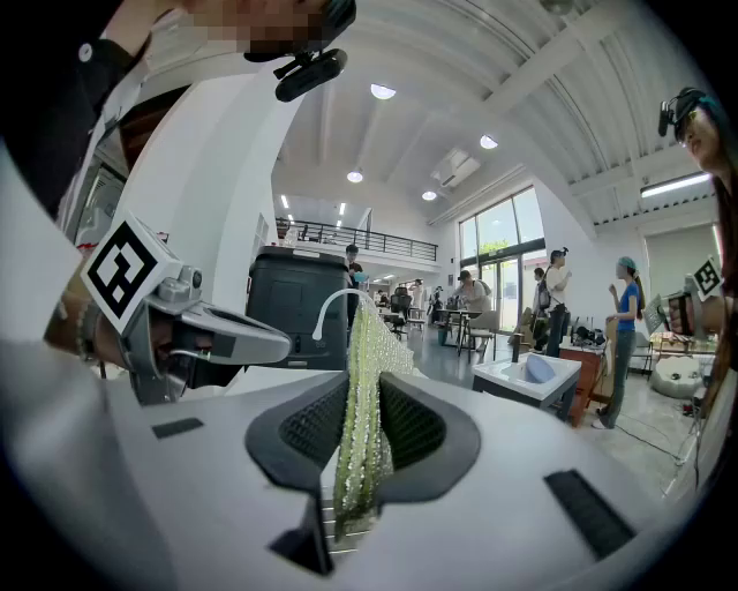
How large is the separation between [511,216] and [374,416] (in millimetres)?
6224

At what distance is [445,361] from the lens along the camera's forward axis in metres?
2.409

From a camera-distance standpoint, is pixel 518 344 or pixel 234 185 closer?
pixel 234 185

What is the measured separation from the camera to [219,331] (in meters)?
0.102

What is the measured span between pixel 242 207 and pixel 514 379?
1.361m

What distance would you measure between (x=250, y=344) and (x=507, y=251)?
600.3 cm

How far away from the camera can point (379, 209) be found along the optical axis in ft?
19.427

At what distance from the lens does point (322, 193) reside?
17.305 feet

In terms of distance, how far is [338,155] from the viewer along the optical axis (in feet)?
15.288

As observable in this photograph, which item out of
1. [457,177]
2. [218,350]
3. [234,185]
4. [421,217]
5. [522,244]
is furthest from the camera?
[421,217]

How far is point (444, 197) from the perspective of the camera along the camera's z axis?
572.8 centimetres

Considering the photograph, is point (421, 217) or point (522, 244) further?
point (421, 217)

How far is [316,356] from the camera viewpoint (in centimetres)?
87.2

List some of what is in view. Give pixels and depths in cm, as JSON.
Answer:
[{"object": "scrubber", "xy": [361, 391], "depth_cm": 9.1}]

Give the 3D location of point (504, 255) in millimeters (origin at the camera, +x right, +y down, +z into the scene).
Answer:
(4068, -957, 4340)

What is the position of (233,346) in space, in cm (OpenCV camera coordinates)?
(-10.2, 4.5, 10.9)

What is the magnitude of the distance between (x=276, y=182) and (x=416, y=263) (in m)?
5.758

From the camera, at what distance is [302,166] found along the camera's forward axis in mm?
4847
